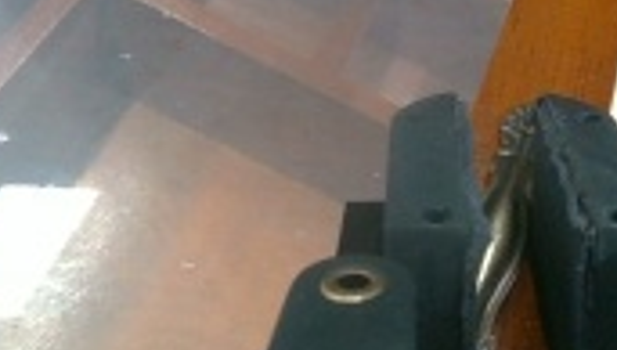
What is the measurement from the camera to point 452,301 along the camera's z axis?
80 mm

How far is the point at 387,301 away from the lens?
7.0 cm

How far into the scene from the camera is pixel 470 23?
0.176 m

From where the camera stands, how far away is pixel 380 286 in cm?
7.2

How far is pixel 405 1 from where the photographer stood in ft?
0.598

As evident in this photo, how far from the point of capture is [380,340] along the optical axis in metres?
0.065
